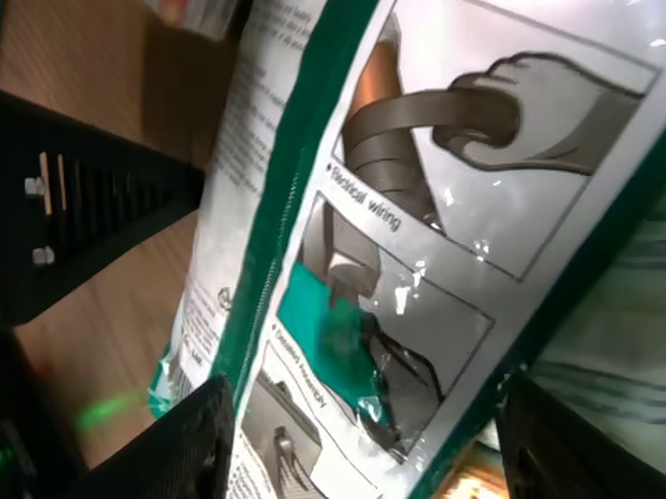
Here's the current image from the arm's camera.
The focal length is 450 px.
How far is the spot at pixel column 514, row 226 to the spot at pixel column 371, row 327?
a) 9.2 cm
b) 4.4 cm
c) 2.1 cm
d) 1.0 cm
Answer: b
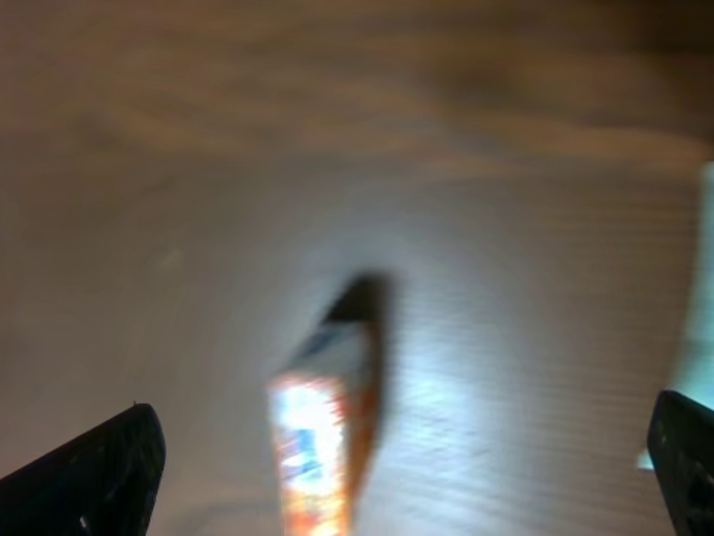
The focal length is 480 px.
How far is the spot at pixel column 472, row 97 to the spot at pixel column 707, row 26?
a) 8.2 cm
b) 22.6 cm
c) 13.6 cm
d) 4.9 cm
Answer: a
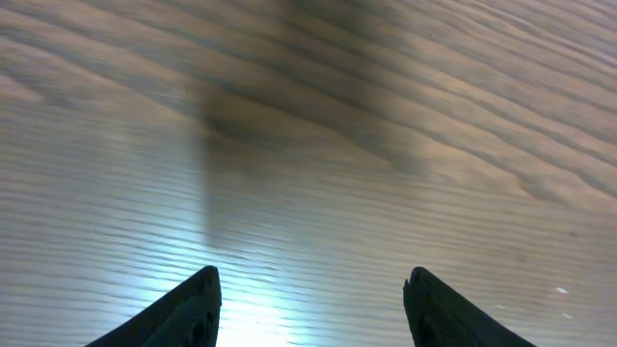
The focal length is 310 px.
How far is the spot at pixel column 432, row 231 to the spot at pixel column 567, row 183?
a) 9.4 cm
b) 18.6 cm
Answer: a
